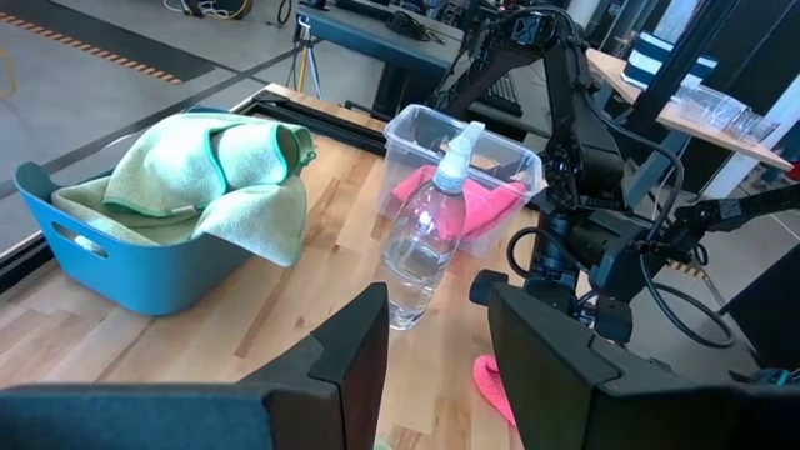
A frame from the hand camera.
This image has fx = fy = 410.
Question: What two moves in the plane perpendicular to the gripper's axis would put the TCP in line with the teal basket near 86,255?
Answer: 30.8cm to the left and 9.7cm down

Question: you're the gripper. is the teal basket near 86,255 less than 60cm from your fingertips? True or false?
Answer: true

